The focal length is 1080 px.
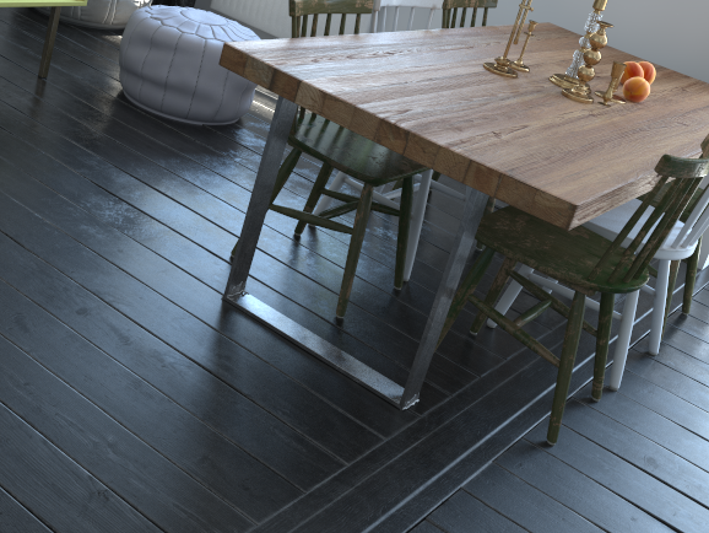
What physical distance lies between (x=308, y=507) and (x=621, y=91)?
198cm

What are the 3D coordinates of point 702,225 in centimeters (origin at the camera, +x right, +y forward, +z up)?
(99, 317, 12)

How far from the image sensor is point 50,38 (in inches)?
166

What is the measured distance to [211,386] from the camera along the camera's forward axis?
8.69ft

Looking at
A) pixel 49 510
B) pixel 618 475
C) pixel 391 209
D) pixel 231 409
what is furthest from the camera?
pixel 391 209

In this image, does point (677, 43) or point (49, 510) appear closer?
point (49, 510)

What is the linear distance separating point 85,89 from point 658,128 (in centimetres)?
229

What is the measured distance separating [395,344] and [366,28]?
2.59 meters

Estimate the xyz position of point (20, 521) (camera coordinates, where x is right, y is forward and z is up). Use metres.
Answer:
(-0.62, 2.04, -0.47)

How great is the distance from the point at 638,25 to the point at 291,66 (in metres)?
2.36

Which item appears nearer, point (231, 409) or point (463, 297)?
point (231, 409)

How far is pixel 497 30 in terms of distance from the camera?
4.06 metres

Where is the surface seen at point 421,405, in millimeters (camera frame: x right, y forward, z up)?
(170, 2864, -355)

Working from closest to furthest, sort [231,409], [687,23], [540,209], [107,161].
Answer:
[540,209]
[231,409]
[107,161]
[687,23]

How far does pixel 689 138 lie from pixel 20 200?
2.02 meters

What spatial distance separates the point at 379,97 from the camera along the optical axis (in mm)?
2714

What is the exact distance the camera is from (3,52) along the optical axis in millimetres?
4445

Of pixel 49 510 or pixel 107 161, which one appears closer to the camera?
pixel 49 510

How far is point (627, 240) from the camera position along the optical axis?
316 centimetres

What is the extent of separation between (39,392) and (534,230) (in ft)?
4.49

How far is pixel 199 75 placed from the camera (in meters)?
4.19

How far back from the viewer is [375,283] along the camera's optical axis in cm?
346

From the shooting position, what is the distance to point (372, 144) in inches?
128
